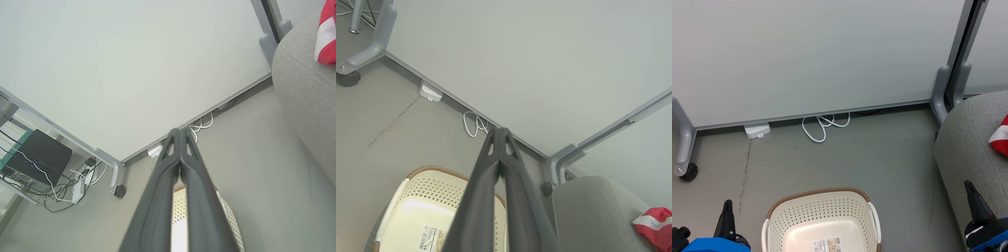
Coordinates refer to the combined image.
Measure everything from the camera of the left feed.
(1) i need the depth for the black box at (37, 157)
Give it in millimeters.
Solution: around 1757 millimeters
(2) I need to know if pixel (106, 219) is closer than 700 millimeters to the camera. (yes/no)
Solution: no
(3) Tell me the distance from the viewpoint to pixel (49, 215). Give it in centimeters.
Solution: around 139.5 centimeters
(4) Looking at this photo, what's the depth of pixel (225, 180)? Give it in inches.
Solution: around 23.3 inches
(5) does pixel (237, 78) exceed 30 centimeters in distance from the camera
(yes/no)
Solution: yes
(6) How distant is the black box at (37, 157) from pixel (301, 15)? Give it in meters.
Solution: around 2.245 meters
